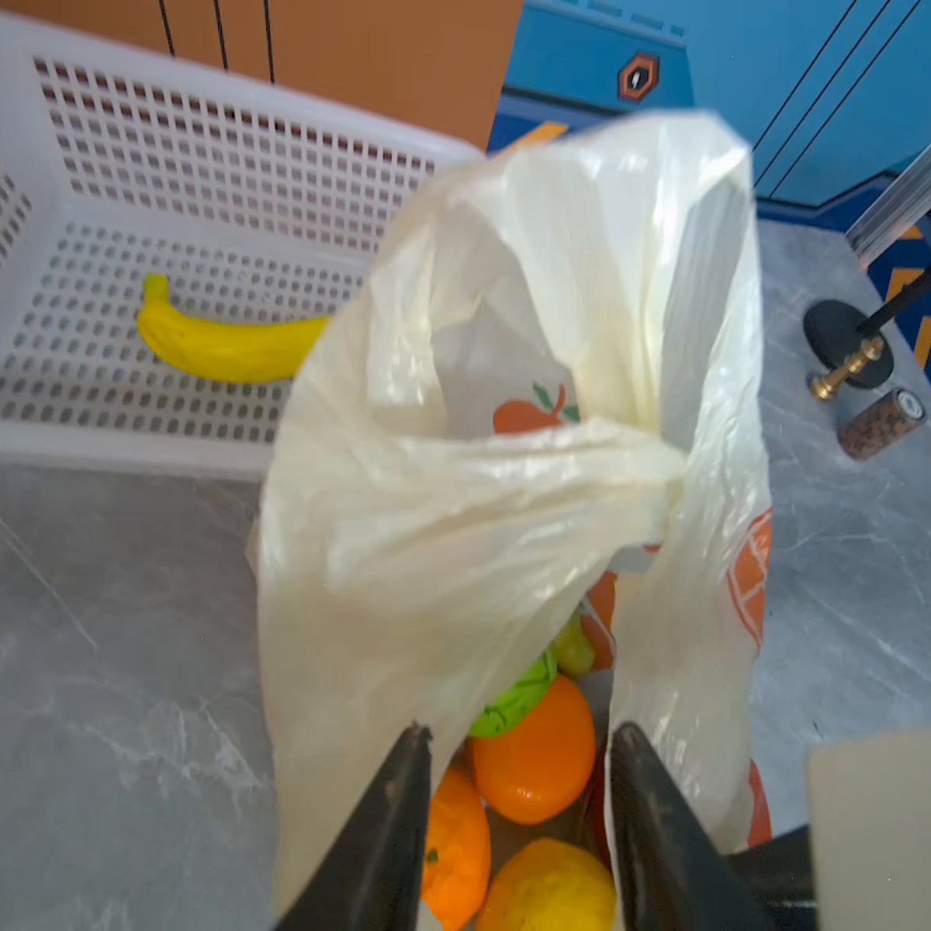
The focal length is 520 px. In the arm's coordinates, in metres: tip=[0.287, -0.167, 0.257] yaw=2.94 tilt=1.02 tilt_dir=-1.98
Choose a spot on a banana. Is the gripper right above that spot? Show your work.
Banana: at (243, 354)
Spot straight below the gripper: (384, 768)
Gap right in the picture ≈ -0.124 m
Gap up in the picture ≈ 0.223 m
Picture right, in the arm's axes = (cos(yaw), sin(yaw)) = (cos(2.94), sin(2.94)) = (-0.980, 0.200)
Picture up, in the arm's axes = (-sin(yaw), cos(yaw)) = (-0.200, -0.980)
Move = gap right * picture right + gap up * picture up = -0.124 * (-0.980, 0.200) + 0.223 * (-0.200, -0.980) = (0.077, -0.243) m
Goal = tip + move = (0.287, -0.167) + (0.077, -0.243) = (0.364, -0.410) m
Length of the move = sqrt(0.077^2 + (-0.243)^2) = 0.255 m
Lined up (within 0.02 m)? 0.255 >= 0.02, so no
